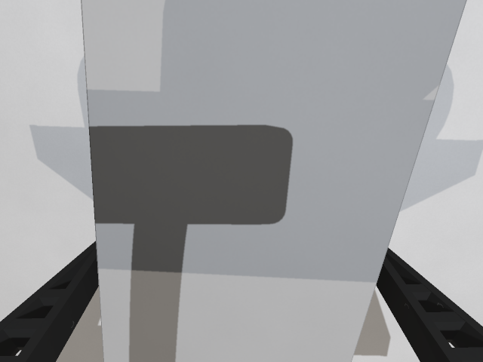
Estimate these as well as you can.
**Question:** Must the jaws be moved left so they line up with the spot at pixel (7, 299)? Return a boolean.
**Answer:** True

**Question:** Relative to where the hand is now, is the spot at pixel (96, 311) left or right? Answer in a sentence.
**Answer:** The lateral correction needed for the spot at pixel (96, 311) is to the left.

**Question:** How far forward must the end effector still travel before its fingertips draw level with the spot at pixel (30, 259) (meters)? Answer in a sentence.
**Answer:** Moving straight along its axis, the tool tip reaches the level of the spot at pixel (30, 259) after 0.018 meters.

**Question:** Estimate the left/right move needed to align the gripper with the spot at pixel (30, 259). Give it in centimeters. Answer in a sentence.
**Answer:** The lateral move that lines the hand up with the spot at pixel (30, 259) is 11.0 centimeters left.

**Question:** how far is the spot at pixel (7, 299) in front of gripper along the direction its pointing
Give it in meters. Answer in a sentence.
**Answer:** The along-axis distance from the fingertips to the spot at pixel (7, 299) works out to 0.013 meters.

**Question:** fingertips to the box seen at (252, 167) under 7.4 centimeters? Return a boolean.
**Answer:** True

